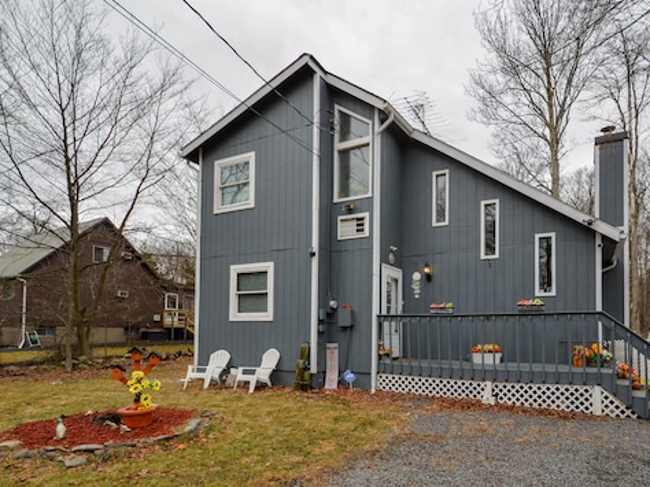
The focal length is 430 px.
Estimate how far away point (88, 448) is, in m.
4.430
